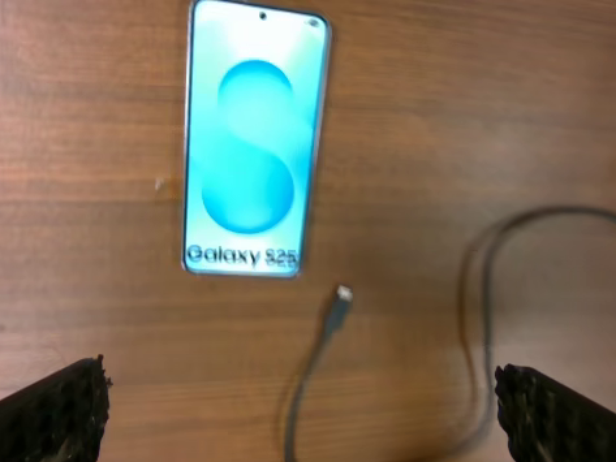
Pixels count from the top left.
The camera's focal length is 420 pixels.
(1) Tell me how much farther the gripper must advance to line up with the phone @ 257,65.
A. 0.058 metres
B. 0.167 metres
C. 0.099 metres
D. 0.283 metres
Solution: B. 0.167 metres
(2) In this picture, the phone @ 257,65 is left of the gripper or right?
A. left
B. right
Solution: A. left
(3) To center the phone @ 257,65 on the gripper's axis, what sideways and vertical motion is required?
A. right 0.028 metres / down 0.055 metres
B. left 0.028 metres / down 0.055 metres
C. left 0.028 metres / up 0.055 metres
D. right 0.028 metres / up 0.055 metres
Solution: C. left 0.028 metres / up 0.055 metres
